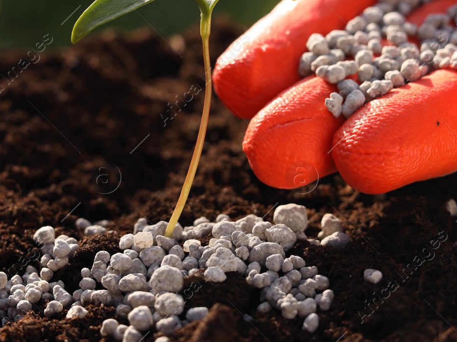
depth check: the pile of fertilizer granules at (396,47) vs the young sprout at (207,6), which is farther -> The pile of fertilizer granules is farther.
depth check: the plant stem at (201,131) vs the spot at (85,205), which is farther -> The spot at (85,205) is farther.
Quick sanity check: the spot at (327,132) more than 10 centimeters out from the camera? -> yep
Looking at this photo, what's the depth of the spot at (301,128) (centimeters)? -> Maybe 21.8 centimeters.
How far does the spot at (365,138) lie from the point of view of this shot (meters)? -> I'd estimate 0.210 meters.
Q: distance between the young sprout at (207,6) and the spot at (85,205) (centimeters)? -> Just about 7.7 centimeters.
